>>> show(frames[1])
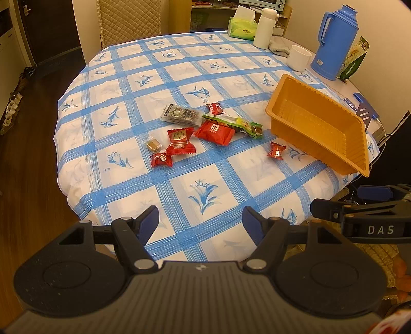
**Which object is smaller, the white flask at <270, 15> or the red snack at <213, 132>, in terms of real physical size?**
red snack

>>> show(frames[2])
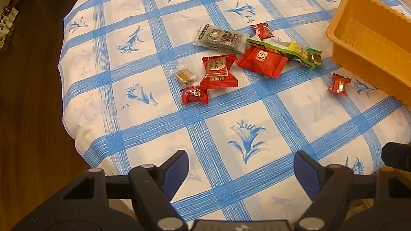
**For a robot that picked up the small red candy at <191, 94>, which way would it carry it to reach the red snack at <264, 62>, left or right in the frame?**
right

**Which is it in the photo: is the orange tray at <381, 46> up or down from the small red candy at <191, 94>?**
up

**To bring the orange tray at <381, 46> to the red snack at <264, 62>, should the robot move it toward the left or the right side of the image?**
left

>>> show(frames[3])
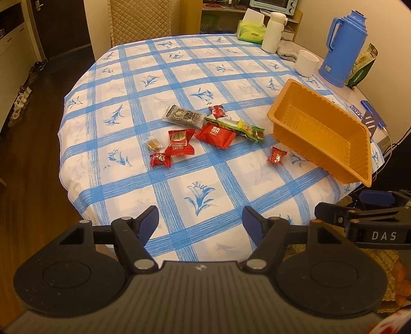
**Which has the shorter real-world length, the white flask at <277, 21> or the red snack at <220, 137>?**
red snack

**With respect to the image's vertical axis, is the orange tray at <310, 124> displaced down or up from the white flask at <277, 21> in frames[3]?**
down

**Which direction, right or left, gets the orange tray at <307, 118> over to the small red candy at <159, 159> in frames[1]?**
left

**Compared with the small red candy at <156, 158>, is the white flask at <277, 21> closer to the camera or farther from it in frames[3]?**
farther

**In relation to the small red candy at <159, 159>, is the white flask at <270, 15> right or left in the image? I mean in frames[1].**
right

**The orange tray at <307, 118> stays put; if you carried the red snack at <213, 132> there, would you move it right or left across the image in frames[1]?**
right

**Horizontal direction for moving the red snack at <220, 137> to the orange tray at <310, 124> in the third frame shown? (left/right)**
right

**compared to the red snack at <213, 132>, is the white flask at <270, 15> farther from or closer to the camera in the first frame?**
farther

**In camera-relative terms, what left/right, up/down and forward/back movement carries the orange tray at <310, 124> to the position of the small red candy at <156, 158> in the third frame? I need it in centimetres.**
36.6 to the left, then 9.3 down, then 11.6 back

